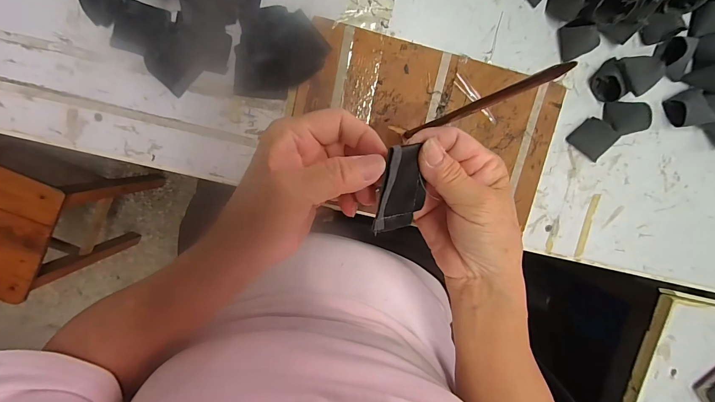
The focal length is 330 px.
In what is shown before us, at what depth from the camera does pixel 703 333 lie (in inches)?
16.36

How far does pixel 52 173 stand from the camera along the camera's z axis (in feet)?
2.929

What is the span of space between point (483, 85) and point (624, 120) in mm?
159

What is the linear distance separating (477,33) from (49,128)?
1.458 ft

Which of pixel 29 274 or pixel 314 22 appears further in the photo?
pixel 29 274

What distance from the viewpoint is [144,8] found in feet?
1.019

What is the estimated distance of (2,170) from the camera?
600mm

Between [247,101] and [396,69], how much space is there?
0.509 feet

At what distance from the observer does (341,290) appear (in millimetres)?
324

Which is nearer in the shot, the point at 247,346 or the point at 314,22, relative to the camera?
the point at 247,346

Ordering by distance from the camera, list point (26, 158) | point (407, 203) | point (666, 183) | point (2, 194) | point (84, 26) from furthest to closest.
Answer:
point (26, 158)
point (2, 194)
point (666, 183)
point (84, 26)
point (407, 203)

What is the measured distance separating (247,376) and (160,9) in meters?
0.335

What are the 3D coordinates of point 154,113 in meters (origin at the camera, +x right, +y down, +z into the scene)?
(-0.204, -0.088, 0.330)

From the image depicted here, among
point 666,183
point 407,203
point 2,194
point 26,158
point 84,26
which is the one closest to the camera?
point 407,203

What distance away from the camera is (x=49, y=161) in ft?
2.871

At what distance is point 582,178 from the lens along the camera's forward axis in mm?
381

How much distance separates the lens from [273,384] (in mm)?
200

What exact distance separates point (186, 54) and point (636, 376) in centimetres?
65.1

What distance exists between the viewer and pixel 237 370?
20.5 cm

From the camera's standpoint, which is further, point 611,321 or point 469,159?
point 611,321

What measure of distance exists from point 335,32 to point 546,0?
0.736 feet

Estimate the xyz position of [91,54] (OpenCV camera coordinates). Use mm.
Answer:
(-259, -144, 318)

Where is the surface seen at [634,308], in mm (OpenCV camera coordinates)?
(382, 148, 465)
